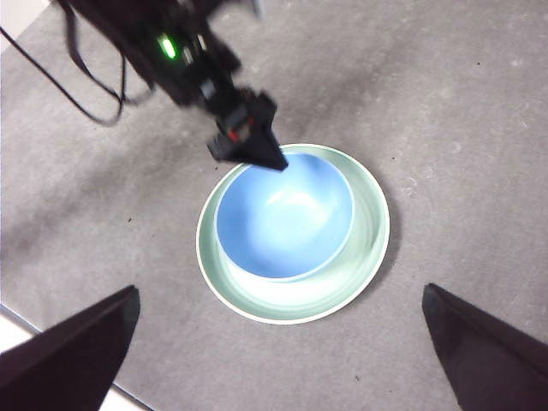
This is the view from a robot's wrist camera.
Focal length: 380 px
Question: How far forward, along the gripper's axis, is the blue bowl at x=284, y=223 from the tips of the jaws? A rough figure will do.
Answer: 11 inches.

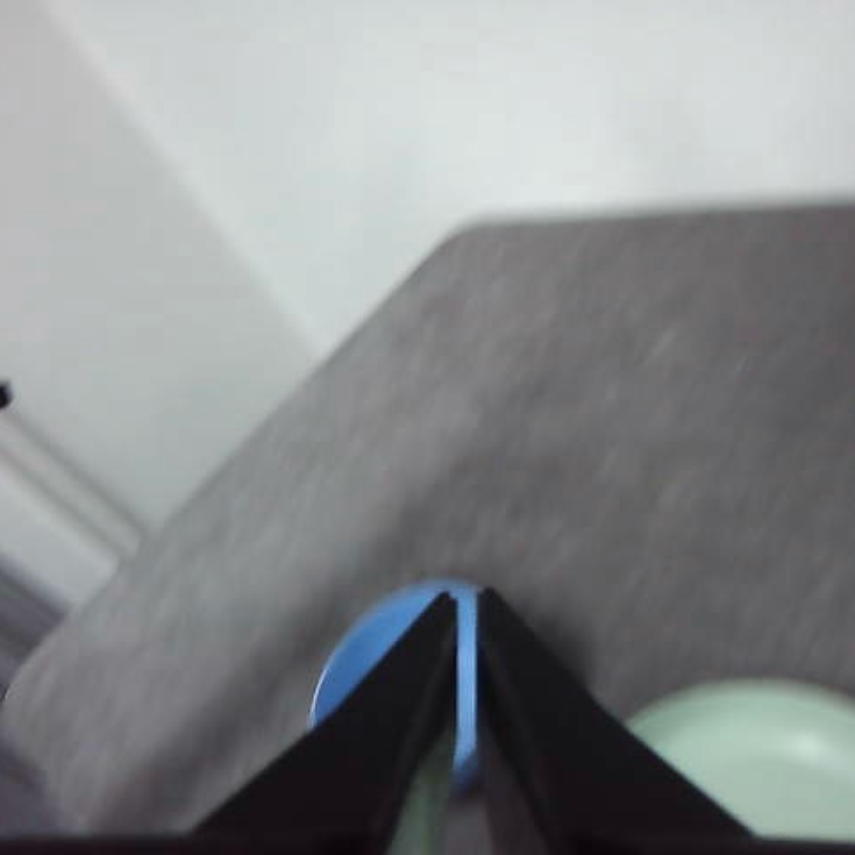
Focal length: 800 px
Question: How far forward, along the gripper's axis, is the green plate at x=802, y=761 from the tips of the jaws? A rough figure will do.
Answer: 8 inches.

